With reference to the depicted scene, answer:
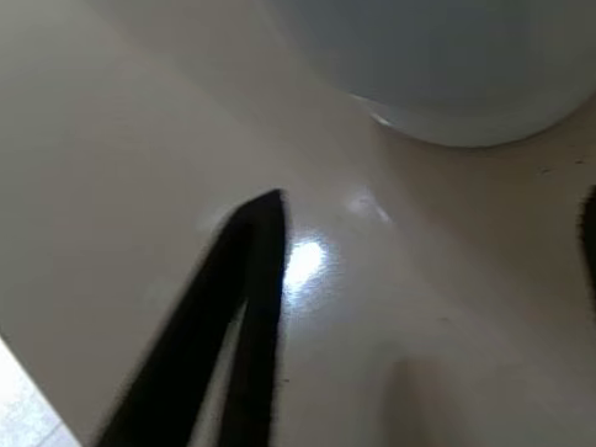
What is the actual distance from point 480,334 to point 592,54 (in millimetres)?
56

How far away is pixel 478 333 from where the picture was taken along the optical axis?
0.500ft

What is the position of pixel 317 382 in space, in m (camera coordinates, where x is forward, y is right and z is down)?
(0.161, 0.004, 0.032)

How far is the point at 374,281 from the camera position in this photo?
0.167 metres

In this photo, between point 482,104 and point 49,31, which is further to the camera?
point 49,31

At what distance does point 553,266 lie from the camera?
0.153 metres

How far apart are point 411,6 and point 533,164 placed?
57 millimetres

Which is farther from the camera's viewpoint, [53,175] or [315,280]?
[53,175]

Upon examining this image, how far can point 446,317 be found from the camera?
157 mm

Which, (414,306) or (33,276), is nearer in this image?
(414,306)

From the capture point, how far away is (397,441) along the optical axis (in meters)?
0.149

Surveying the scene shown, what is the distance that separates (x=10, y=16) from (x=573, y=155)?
181 mm

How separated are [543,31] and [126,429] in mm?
86

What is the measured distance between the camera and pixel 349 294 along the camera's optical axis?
168 millimetres

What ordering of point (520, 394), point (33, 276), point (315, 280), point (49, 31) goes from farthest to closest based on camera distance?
point (49, 31)
point (33, 276)
point (315, 280)
point (520, 394)

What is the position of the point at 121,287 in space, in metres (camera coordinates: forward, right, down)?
(0.192, -0.041, 0.015)

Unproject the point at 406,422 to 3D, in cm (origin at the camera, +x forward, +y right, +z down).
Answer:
(15.0, 2.1, 3.8)

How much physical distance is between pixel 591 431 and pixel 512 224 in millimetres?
45

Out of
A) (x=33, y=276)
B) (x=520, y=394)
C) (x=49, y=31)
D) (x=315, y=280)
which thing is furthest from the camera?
(x=49, y=31)

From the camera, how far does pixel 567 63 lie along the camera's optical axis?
0.448ft

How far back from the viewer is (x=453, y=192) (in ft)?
0.555

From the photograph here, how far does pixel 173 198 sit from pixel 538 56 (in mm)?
99

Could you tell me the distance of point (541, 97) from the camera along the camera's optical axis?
0.146 meters
